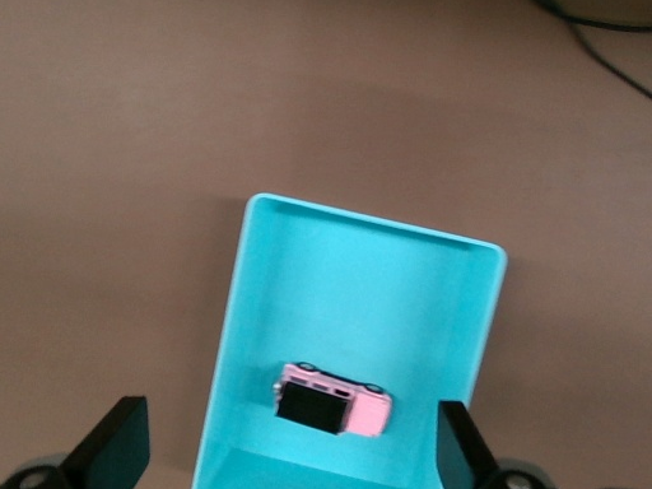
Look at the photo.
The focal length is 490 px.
how far apart the jeep at pixel <335, 399> and the bin at pixel <479, 307>
Report lengths in millimetres. 176
Range to the bin at pixel <479, 307>, in millimetres? 476
What's the distance between the spot at <271, 60> and the spot at <473, 189>, in millimetres? 263
